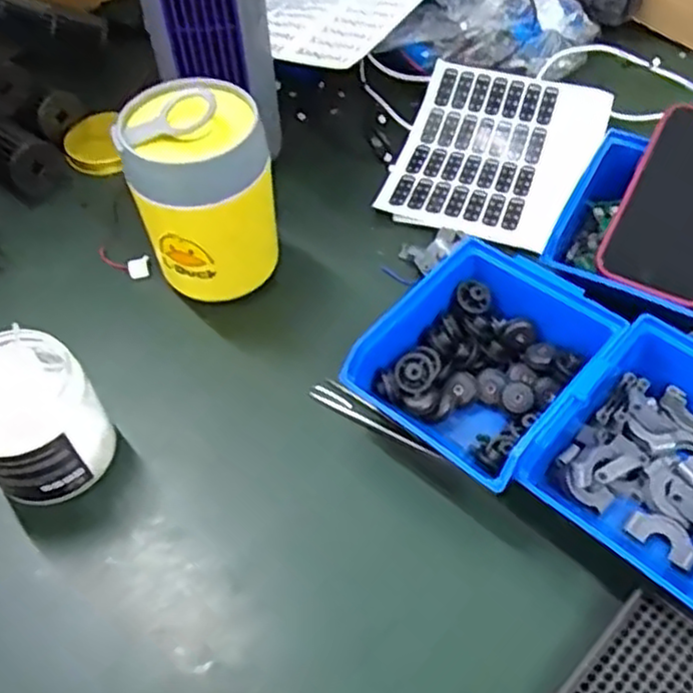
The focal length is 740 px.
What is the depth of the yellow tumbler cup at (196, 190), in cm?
50.8
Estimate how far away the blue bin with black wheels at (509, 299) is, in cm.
45.8
